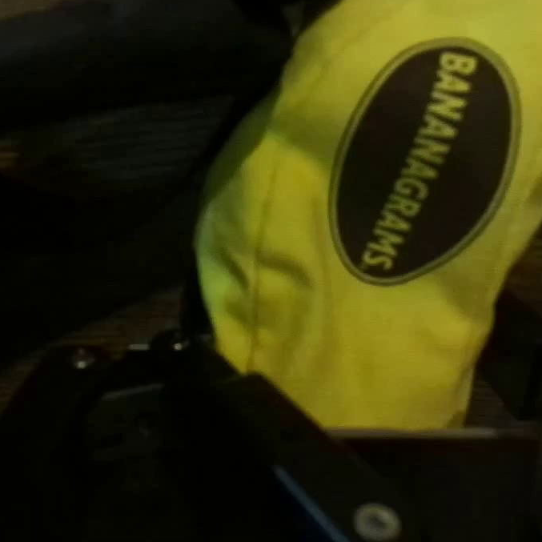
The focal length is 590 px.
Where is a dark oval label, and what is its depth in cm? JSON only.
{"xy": [430, 140], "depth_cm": 11.4}
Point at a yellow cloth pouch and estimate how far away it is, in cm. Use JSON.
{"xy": [391, 170], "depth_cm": 11.6}
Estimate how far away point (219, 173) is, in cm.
12.7
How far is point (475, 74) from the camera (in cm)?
11.1
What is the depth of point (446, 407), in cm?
13.3
